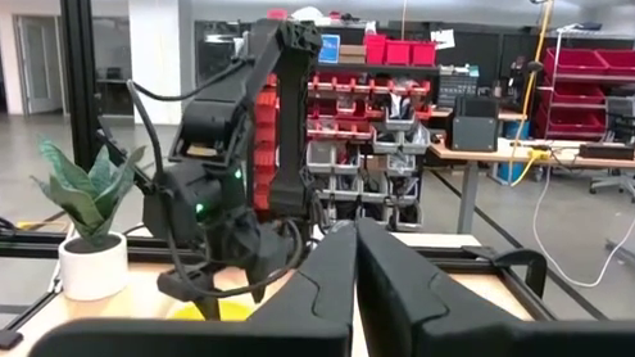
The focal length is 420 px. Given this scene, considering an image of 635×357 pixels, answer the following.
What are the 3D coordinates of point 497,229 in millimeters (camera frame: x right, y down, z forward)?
(1475, 414, 3459)

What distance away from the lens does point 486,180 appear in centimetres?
506.8

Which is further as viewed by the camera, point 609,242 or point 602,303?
point 609,242

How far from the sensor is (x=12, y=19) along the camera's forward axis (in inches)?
191.87

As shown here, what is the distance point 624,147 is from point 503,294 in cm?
247.1

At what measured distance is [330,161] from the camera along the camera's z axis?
2528 millimetres

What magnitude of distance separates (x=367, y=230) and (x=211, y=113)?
389 mm

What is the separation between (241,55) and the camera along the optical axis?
0.540 m

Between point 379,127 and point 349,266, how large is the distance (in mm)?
2332

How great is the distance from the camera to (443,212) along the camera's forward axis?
3.688 m

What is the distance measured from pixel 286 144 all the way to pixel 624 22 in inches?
253.34

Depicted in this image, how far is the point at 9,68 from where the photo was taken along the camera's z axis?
16.226 ft

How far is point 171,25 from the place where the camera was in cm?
515.4

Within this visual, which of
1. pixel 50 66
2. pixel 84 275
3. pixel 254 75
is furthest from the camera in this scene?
pixel 50 66

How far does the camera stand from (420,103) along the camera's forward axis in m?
2.446

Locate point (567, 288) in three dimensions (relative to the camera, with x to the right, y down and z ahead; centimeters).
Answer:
(155.7, 68.1, 262.9)

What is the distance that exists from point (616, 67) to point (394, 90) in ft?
13.236

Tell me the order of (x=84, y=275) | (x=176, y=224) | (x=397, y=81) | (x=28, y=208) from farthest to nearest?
1. (x=28, y=208)
2. (x=397, y=81)
3. (x=84, y=275)
4. (x=176, y=224)

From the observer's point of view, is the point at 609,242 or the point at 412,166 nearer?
the point at 412,166

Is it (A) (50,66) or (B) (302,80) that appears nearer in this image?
(B) (302,80)

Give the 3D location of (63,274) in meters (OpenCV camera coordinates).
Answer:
(-0.389, 0.146, 0.631)

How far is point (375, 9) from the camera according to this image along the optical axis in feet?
17.438

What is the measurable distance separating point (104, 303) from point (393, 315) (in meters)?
0.660
